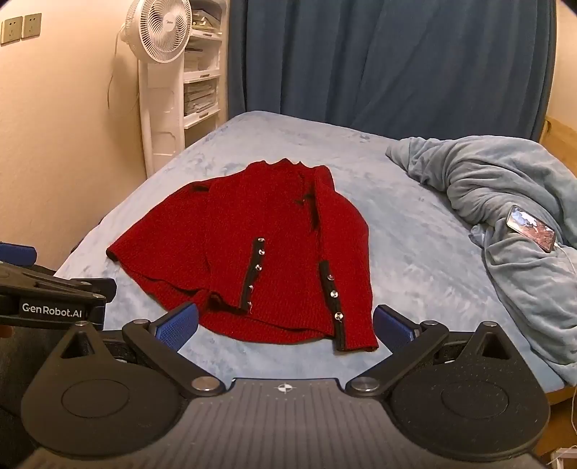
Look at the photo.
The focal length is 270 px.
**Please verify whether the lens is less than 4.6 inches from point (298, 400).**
Yep

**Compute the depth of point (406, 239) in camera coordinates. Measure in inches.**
25.0 inches

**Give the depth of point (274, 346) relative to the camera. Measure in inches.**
15.2 inches

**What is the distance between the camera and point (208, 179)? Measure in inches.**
27.8 inches

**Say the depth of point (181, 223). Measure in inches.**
21.6 inches

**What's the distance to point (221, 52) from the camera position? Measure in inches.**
49.6 inches

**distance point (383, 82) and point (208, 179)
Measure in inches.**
45.8 inches

